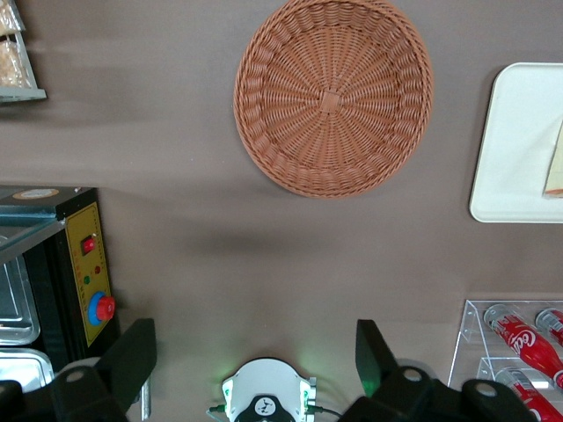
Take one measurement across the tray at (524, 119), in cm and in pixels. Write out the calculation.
True size ≈ 27.1 cm
Opposite edges: (516, 63), (516, 221)
Size in the image = 221 − 63 = 158 px
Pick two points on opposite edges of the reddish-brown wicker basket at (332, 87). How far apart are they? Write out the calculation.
True size ≈ 28.9 cm
Opposite edges: (234, 98), (431, 98)
Size in the image = 431 − 234 = 197 px
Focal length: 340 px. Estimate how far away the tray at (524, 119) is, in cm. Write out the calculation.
Distance from the camera = focal length × true size / size in the image = 340 × 27.1 / 158 = 58.3 cm
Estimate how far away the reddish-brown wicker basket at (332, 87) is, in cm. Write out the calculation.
Distance from the camera = focal length × true size / size in the image = 340 × 28.9 / 197 = 49.9 cm
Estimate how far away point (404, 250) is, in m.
0.64
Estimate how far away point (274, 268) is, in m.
0.65
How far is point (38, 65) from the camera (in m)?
0.53
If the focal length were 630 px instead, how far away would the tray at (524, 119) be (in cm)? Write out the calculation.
Distance from the camera = focal length × true size / size in the image = 630 × 27.1 / 158 = 108.1 cm
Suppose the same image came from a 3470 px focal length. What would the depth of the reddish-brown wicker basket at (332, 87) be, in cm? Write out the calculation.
Distance from the camera = focal length × true size / size in the image = 3470 × 28.9 / 197 = 509.1 cm
